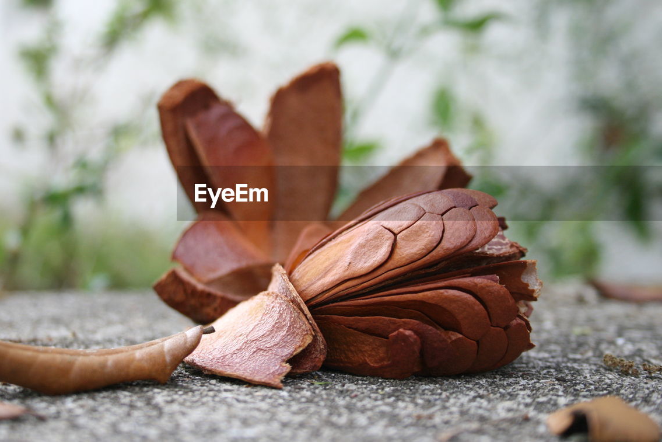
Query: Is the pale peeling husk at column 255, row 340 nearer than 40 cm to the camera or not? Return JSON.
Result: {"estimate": true}
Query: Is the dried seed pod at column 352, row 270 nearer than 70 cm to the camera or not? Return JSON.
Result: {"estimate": true}
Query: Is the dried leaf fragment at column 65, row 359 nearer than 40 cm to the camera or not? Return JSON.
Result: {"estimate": true}
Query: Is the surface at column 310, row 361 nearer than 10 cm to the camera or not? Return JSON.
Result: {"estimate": false}
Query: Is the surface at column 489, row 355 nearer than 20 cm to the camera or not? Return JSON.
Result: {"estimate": false}
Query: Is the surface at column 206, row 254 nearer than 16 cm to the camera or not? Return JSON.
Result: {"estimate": false}
